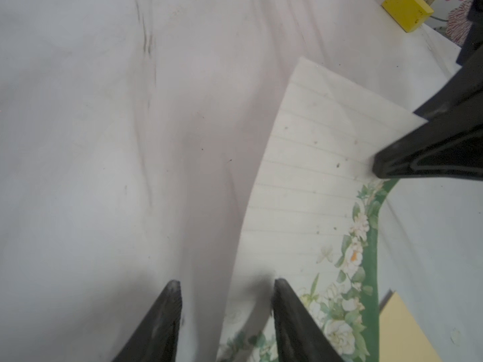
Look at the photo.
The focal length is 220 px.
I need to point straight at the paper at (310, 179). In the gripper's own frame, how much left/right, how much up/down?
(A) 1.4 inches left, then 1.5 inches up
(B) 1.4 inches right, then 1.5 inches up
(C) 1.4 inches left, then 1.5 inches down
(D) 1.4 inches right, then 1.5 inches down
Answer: (B)
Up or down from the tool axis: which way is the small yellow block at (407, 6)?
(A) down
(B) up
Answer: (B)
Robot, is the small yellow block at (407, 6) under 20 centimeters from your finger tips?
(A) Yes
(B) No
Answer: (B)
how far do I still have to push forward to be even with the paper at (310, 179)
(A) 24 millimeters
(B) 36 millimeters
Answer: (A)
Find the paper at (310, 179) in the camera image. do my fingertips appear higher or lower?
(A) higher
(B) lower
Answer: (B)
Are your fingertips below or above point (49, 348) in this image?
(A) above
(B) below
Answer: (A)
